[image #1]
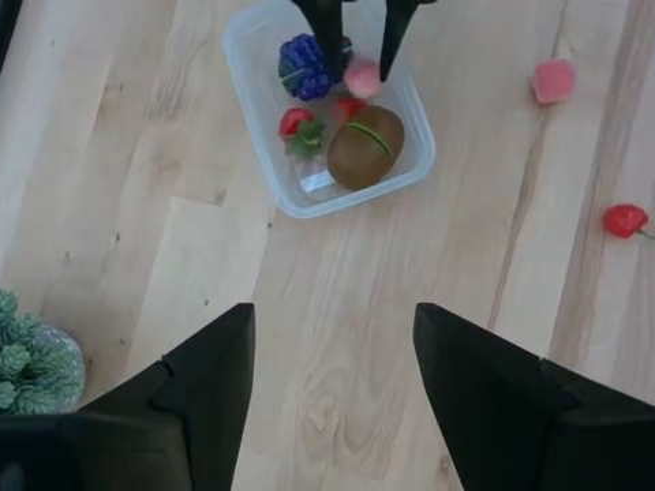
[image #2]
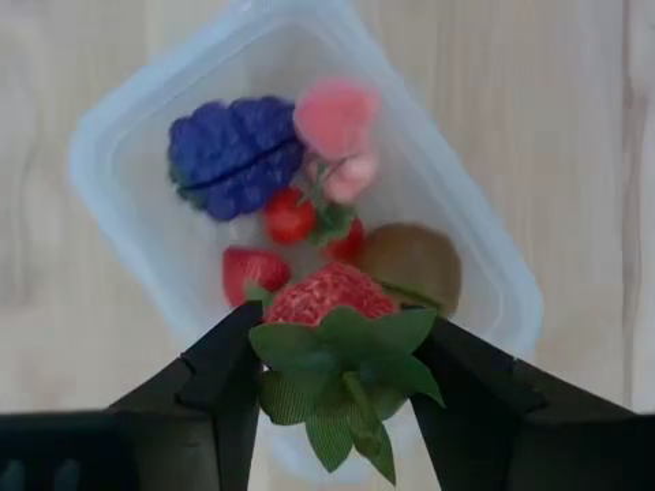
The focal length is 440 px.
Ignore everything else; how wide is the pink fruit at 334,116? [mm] 30
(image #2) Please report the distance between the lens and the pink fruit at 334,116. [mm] 168
